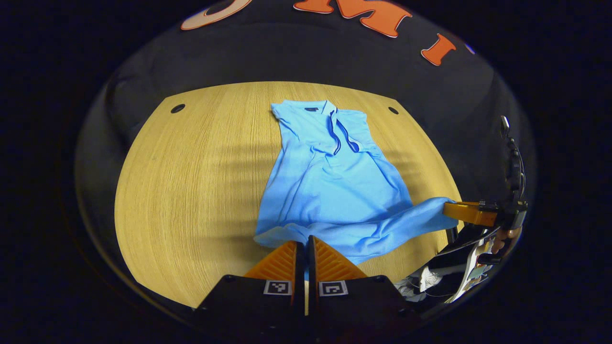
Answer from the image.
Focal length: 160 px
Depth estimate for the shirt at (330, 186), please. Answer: ~277 millimeters.
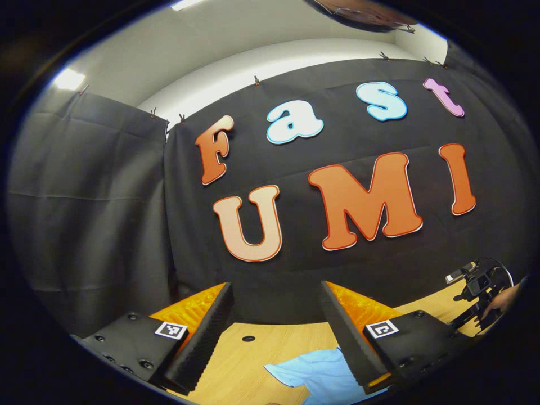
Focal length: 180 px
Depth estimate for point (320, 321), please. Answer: ~593 millimeters.
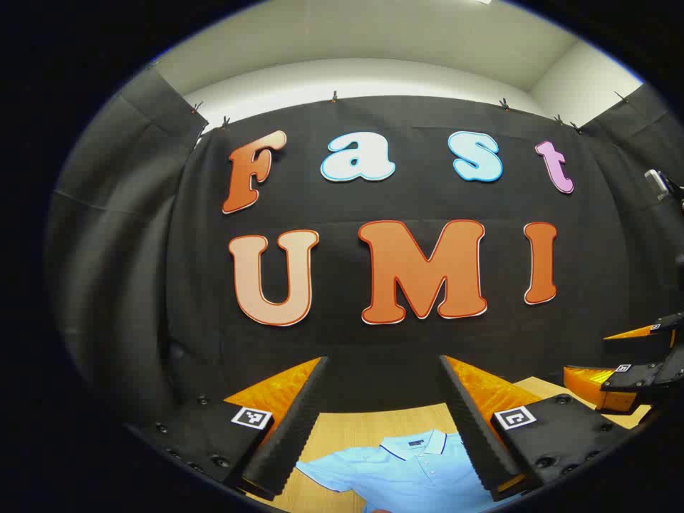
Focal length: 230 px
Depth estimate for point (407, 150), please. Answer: ~696 millimeters.
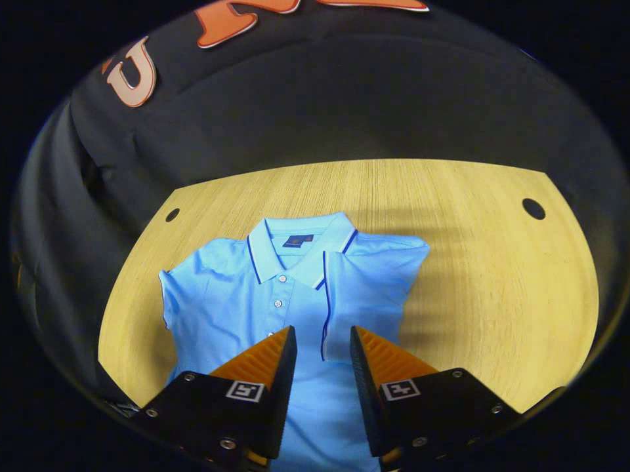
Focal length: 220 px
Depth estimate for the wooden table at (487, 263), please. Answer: ~197 millimeters.
